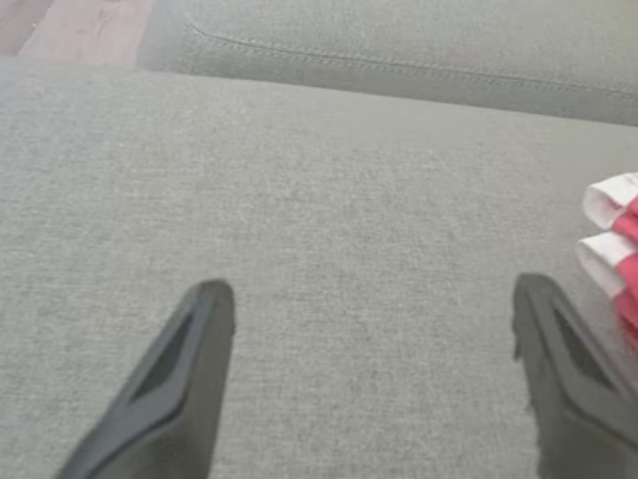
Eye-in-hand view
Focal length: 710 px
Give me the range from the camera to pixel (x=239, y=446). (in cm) 20.1 centimeters
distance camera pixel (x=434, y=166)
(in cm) 34.4 centimeters
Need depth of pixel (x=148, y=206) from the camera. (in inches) 11.2 inches
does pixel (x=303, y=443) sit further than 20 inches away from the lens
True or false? false
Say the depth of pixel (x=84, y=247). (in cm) 26.2 centimeters
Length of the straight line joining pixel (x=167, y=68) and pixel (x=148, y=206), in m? 0.327 meters
